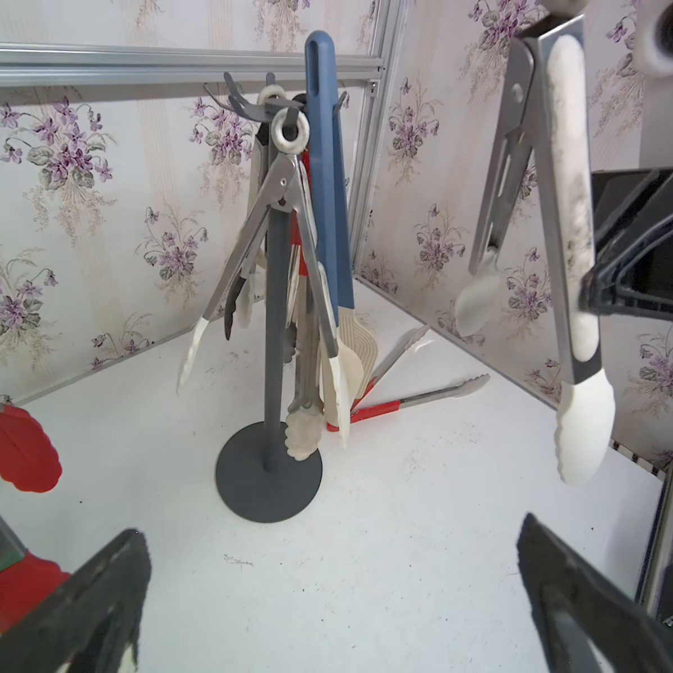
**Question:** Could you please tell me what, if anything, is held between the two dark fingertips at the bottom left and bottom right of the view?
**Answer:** Nothing.

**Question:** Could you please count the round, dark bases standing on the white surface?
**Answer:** Just one.

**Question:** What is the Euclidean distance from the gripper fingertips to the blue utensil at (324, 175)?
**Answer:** Approx. 8.3 inches.

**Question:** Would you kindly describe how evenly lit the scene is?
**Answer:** The scene is brightly and fairly evenly lit, with only soft shadows.

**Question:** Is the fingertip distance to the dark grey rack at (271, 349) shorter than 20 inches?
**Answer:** Yes.

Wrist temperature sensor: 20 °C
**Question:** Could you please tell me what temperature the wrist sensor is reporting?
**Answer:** The wrist sensor is reporting a temperature of 20 °C.

